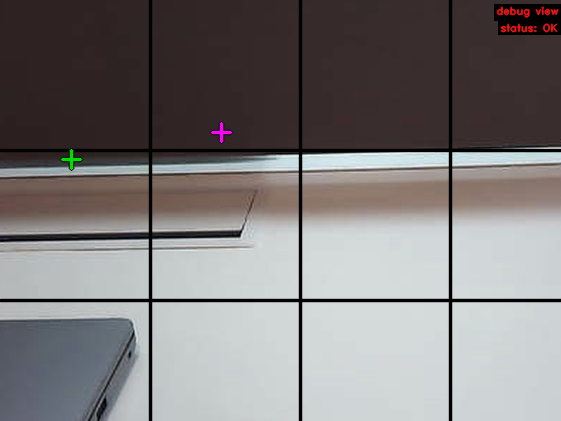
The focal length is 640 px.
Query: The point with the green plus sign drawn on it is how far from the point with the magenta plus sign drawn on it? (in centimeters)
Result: Roughly 15.3 cm
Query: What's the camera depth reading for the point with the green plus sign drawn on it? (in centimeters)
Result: Roughly 65.6 cm
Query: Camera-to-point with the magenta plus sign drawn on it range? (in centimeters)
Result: Roughly 62.0 cm
